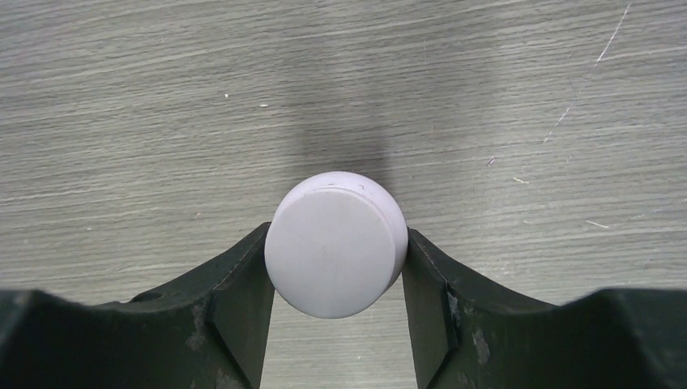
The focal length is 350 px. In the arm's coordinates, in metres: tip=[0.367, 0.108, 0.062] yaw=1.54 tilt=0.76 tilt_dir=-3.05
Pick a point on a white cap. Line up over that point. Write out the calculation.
White cap: pixel (337, 234)
Where the gripper would land: (338, 235)
Offset right in the picture ≈ 0.005 m
Offset up in the picture ≈ 0.010 m
Picture right, in the arm's axes = (cos(yaw), sin(yaw)) = (cos(1.54), sin(1.54)) = (0.031, 1.000)
Picture up, in the arm's axes = (-sin(yaw), cos(yaw)) = (-1.000, 0.031)
Move = offset right × picture right + offset up × picture up = 0.005 × (0.031, 1.000) + 0.010 × (-1.000, 0.031) = (-0.010, 0.005) m
Target = tip + move = (0.367, 0.108) + (-0.010, 0.005) = (0.357, 0.113) m
Length of the move = √((-0.010)² + 0.005²) = 0.011 m
Lined up already (within 0.02 m)? 0.011 < 0.02, so yes
